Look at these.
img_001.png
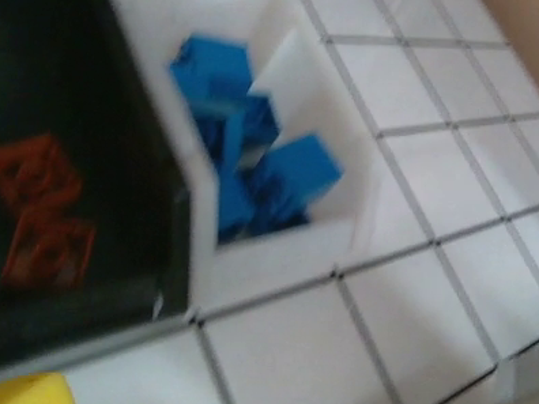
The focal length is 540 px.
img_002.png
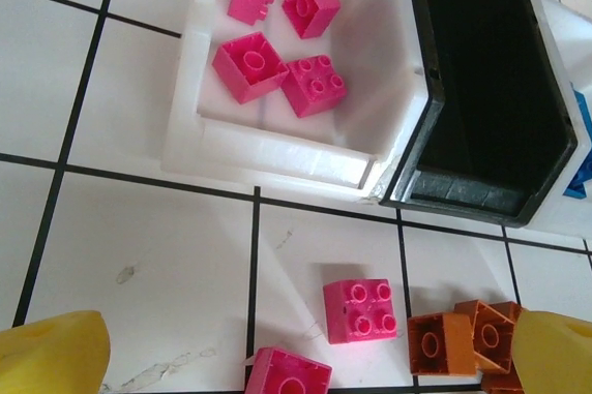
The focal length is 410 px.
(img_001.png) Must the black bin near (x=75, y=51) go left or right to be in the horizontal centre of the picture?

right

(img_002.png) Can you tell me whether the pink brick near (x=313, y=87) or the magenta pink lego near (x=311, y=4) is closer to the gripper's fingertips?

pink brick

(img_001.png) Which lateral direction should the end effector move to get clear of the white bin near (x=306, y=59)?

right

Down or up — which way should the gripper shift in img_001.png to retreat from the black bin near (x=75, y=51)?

down

